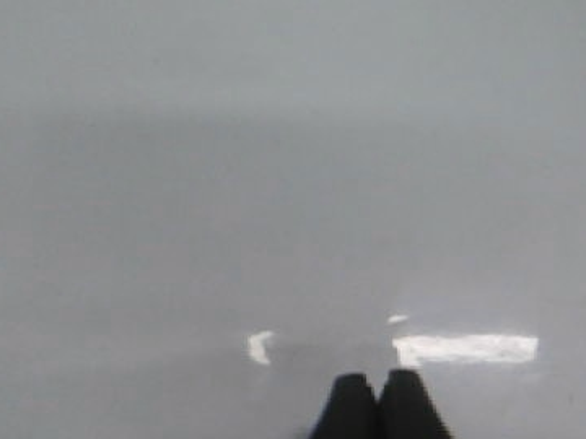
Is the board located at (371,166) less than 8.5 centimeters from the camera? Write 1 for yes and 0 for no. 0
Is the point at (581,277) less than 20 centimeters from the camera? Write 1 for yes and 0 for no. 1
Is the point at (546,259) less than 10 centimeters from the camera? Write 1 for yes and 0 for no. 0
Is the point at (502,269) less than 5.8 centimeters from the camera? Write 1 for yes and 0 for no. 0
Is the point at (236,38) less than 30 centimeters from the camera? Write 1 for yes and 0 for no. 1
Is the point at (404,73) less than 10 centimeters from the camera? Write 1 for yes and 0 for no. 0
